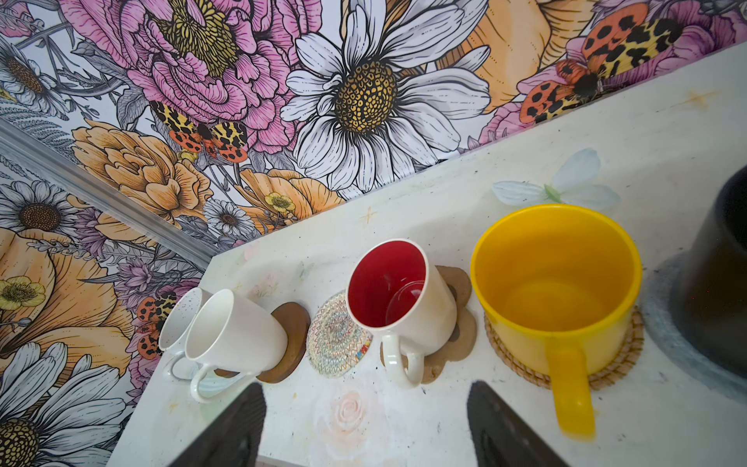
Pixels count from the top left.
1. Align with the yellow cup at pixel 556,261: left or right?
Right
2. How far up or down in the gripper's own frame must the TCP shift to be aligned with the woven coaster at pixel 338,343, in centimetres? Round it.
Down: 16 cm
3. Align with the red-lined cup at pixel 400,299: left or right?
Right
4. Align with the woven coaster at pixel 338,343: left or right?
Left
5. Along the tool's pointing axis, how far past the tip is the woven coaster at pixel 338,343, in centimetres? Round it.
Approximately 18 cm
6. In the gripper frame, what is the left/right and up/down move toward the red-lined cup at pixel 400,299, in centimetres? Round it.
Right: 4 cm, then down: 9 cm
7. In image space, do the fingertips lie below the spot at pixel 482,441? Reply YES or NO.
NO
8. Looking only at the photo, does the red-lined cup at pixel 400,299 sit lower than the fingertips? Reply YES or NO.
NO
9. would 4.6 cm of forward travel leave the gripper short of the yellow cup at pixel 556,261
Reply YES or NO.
YES
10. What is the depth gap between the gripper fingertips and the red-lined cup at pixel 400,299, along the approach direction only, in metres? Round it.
Approximately 0.17 m
